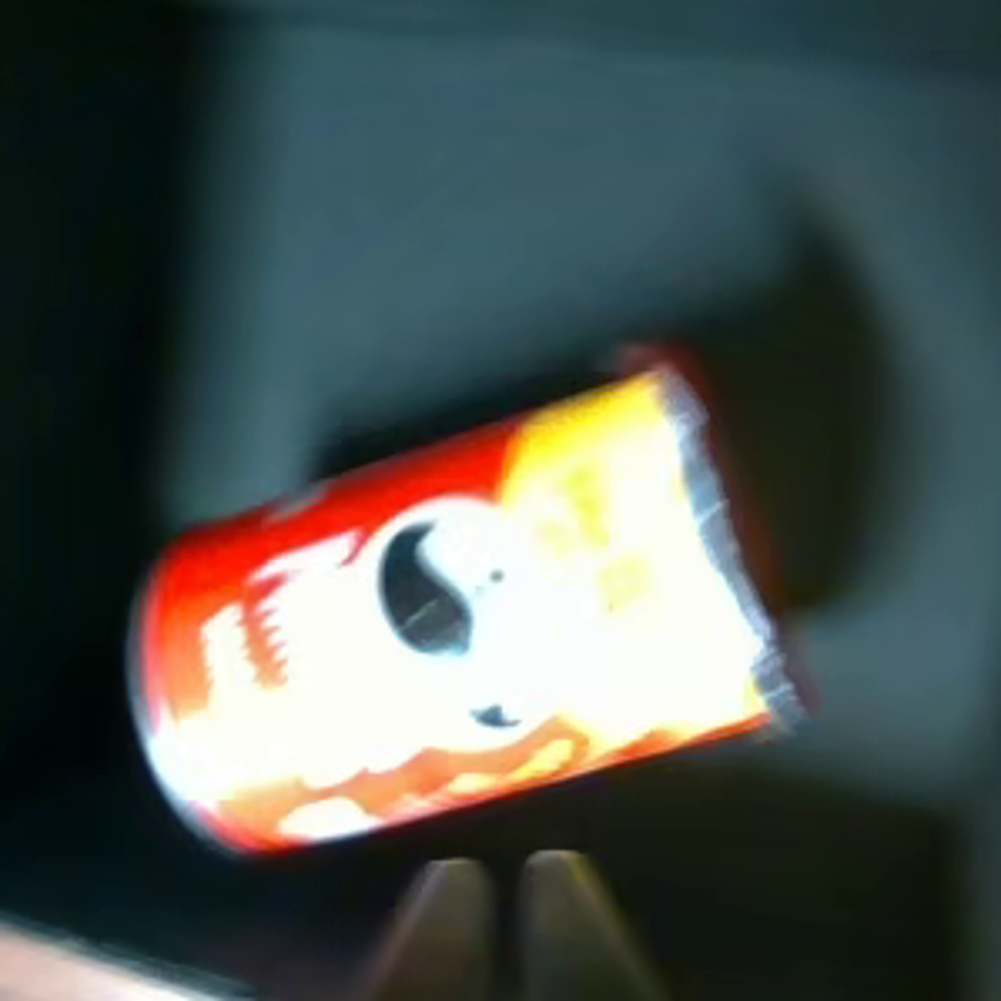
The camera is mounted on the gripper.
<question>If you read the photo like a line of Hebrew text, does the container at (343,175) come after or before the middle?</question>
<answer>after</answer>
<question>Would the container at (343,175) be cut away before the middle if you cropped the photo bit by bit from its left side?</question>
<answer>yes</answer>
